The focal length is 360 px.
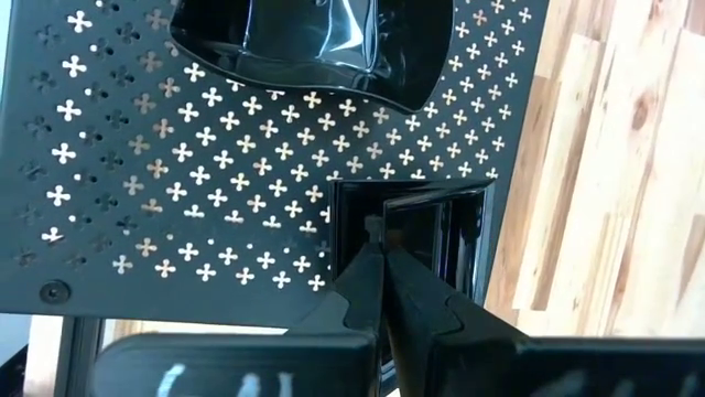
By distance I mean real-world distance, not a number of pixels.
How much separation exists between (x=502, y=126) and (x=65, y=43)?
0.186 metres

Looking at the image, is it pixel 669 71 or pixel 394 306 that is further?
pixel 669 71

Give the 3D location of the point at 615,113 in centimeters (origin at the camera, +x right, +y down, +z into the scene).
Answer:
(27.2, -9.2, 36.9)

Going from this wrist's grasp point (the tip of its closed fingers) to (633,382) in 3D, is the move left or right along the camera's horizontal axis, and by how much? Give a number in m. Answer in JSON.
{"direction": "right", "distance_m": 0.019}

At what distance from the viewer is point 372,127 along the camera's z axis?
16.1 cm

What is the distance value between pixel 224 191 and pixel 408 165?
0.271 feet

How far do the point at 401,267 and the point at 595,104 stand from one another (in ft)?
1.237

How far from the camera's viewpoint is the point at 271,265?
0.512 ft

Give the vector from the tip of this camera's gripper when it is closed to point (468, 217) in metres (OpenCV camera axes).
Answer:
(0.032, -0.013, 0.022)

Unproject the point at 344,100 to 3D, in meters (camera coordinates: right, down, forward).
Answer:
(-0.005, -0.044, 0.156)

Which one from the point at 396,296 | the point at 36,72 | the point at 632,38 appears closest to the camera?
the point at 396,296

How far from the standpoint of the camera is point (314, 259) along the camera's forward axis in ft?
0.529

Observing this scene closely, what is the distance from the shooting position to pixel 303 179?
155 mm

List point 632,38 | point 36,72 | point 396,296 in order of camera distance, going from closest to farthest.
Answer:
1. point 396,296
2. point 36,72
3. point 632,38

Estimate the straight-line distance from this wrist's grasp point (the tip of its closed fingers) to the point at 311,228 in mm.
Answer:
58

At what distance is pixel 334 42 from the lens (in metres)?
0.140

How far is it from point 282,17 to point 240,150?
0.055m

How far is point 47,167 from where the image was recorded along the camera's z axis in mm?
128

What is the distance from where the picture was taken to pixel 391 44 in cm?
13.6

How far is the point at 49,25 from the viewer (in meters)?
0.124

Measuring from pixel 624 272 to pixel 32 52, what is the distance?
1.700ft

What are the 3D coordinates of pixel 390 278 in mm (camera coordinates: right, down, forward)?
(9, 19, 88)

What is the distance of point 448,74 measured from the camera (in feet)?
0.549

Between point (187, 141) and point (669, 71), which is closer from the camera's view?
point (187, 141)

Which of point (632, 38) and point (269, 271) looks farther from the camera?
point (632, 38)

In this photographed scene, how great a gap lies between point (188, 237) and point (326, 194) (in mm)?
60

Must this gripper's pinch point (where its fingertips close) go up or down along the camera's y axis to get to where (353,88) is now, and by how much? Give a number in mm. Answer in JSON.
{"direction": "up", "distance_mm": 59}
